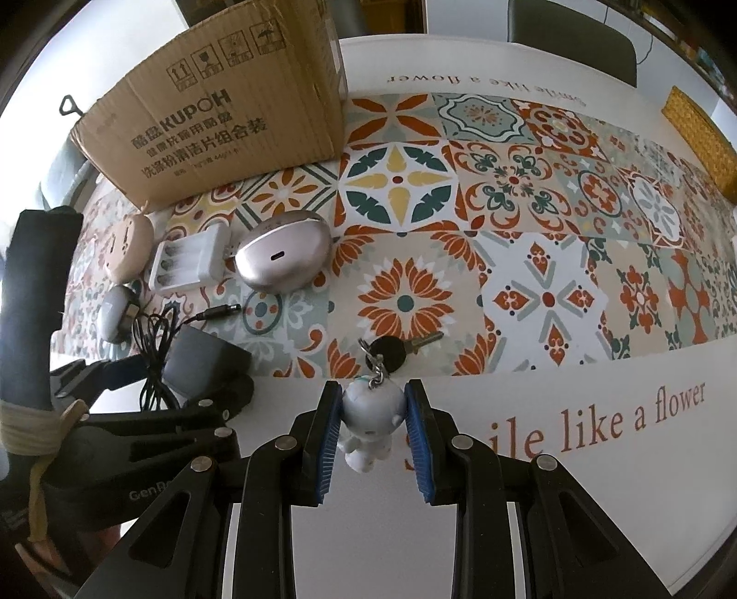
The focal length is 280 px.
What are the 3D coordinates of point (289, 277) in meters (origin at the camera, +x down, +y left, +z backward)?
(-0.023, 0.047, -0.156)

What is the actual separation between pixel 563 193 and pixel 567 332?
0.388 feet

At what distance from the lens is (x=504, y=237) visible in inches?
6.67

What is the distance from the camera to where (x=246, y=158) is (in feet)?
0.63

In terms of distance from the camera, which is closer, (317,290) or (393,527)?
(393,527)

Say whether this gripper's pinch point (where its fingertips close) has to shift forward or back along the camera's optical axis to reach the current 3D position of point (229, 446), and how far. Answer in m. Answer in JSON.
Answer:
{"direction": "back", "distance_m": 0.038}

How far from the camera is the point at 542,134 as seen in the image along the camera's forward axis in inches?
7.85

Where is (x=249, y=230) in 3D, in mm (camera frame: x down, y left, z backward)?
(-68, 96, -199)

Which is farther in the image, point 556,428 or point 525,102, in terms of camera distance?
point 525,102

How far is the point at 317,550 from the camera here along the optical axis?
0.409ft

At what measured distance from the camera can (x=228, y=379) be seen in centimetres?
14.3

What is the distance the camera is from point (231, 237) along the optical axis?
0.20 metres

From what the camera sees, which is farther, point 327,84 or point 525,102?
point 525,102

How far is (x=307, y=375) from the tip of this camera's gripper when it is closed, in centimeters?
4.9

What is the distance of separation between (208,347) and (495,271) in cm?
17.7

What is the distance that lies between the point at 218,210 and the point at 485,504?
0.27 metres

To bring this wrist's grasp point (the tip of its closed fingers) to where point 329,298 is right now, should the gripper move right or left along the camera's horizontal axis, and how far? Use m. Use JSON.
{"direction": "left", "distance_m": 0.028}

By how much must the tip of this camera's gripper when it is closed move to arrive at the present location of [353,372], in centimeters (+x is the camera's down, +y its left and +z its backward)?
(-0.6, 1.2, -2.6)

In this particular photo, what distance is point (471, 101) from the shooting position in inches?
8.84

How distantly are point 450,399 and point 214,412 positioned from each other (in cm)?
11.8

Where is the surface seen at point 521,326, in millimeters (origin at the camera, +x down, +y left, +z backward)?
(6, -87, -150)

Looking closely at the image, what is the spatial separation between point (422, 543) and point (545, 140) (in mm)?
336

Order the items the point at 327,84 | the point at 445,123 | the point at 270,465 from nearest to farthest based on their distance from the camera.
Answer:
the point at 270,465 → the point at 327,84 → the point at 445,123

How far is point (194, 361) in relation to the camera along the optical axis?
0.14m

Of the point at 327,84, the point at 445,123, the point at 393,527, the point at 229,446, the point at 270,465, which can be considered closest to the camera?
the point at 270,465

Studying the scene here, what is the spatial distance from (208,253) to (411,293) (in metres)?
0.14

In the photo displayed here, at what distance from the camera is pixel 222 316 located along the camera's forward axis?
178 mm
